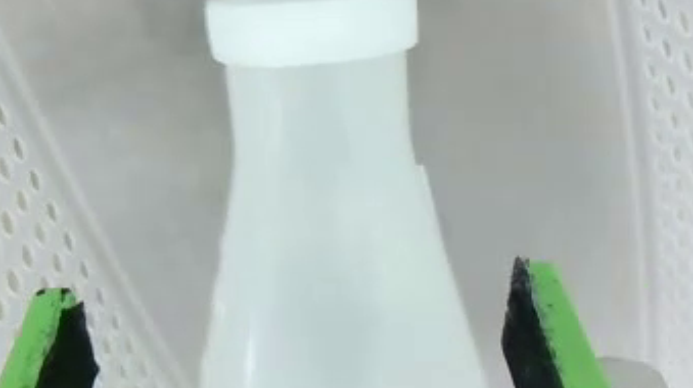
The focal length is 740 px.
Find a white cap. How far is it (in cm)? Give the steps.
Location: (328, 21)
Edges: (207, 31), (416, 14)
Size in pixels = √((416 − 207)² + (31 − 14)²) = 210 px
Physical size ≈ 5.0 cm
Distance = focal length × physical size / size in pixels = 740 × 5.0 / 210 = 17.6 cm
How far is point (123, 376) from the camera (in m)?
0.241
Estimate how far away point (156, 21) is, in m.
0.214
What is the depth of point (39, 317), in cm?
12.6
